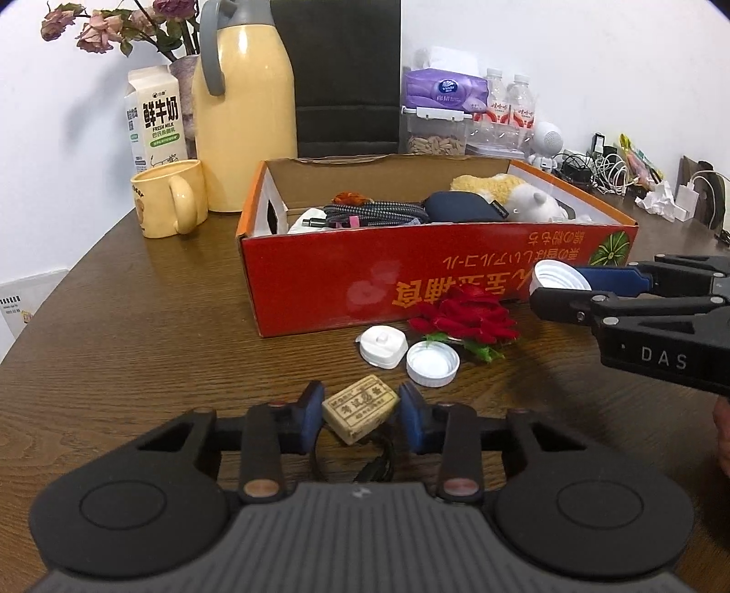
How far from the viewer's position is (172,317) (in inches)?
9.13

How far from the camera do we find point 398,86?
462 mm

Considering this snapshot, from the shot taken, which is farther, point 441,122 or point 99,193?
point 99,193

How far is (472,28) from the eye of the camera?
19.33 inches

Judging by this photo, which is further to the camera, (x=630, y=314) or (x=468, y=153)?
(x=468, y=153)

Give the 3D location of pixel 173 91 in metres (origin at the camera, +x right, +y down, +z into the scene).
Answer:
(-0.283, -0.319, 0.377)

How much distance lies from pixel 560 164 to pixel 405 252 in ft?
2.29

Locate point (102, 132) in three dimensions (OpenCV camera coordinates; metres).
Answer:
(-0.546, -0.363, 0.487)

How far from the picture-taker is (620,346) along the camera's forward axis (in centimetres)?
11.1

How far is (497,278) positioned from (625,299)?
104 millimetres

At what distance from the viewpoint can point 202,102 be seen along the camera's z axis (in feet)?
1.07

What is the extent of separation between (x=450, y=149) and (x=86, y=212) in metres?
0.79

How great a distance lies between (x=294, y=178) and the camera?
36.7 centimetres

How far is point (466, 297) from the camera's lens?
0.633 ft

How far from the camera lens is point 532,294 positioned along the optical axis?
0.588 feet

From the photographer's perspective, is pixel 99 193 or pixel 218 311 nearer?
pixel 218 311

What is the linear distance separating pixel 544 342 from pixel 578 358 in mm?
27

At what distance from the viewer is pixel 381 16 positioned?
388 millimetres

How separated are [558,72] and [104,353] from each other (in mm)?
929

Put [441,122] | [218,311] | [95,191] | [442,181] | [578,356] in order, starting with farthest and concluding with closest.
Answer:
[95,191] > [441,122] > [442,181] > [218,311] > [578,356]

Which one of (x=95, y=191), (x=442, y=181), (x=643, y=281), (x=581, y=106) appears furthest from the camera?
(x=581, y=106)

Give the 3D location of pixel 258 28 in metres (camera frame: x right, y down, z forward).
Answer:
(-0.127, -0.340, 0.299)

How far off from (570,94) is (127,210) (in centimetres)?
105.6
